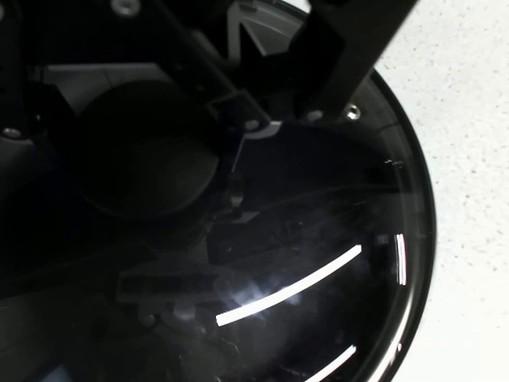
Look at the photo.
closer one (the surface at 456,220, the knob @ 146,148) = knob @ 146,148
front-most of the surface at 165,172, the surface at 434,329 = surface at 165,172
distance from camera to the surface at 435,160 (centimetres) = 29
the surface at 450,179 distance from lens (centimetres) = 29
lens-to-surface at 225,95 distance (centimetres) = 10
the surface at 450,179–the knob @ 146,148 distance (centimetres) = 23
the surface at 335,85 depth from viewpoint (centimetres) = 10
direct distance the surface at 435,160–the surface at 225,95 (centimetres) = 24
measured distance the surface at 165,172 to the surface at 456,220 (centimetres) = 22
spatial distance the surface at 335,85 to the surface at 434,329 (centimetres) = 21
